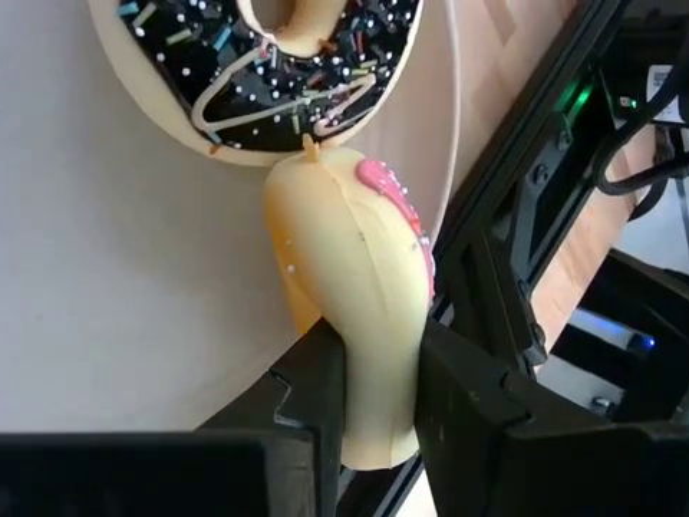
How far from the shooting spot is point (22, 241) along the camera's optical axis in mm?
111

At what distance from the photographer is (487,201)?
0.684 feet

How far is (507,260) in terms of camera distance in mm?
191

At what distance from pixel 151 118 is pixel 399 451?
0.094m

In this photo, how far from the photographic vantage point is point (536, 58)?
0.222m

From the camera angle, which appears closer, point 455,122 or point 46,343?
point 46,343

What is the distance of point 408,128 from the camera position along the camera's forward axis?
0.153 m

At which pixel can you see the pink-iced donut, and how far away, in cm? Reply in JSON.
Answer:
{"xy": [359, 275], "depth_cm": 9.0}

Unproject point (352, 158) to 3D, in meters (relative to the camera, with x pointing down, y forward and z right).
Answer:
(-0.022, 0.103, 0.002)

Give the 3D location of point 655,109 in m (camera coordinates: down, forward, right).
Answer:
(-0.070, 0.221, 0.147)

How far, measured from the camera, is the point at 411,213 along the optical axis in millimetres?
99

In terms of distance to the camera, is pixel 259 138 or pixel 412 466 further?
pixel 412 466

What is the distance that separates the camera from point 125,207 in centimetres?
12.3

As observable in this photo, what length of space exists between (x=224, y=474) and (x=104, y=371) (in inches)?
4.45

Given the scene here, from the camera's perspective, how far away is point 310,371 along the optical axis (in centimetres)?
7.4

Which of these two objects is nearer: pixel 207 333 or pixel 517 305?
pixel 207 333

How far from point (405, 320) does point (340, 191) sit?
0.029m

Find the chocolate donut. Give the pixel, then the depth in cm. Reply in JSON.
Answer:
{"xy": [279, 72], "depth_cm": 11.0}

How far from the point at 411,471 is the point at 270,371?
196 millimetres
